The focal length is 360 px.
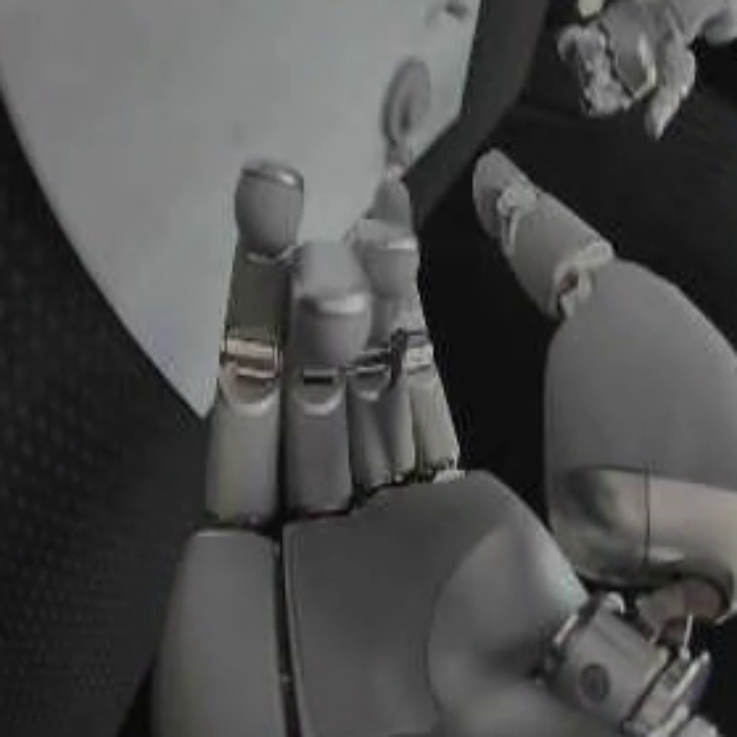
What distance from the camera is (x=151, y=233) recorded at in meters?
0.160

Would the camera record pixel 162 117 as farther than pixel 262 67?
No

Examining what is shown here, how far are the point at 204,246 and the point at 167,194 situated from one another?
41 millimetres

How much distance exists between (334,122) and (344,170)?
4.2cm

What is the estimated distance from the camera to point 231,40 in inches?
5.32

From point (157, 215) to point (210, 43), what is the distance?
0.070 meters

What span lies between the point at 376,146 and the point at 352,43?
0.097 m

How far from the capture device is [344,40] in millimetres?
193

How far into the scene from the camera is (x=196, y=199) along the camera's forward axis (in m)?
0.174

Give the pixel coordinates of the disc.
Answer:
[408, 112]

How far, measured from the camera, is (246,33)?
13.8cm

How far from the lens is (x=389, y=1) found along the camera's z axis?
200mm

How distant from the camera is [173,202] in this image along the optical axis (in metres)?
0.161

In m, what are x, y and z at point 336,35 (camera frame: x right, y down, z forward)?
(-0.030, -0.166, 0.185)

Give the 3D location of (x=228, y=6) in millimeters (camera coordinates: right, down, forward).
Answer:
(-74, -124, 122)

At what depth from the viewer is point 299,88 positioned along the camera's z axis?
0.619ft

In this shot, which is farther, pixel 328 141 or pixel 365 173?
pixel 365 173
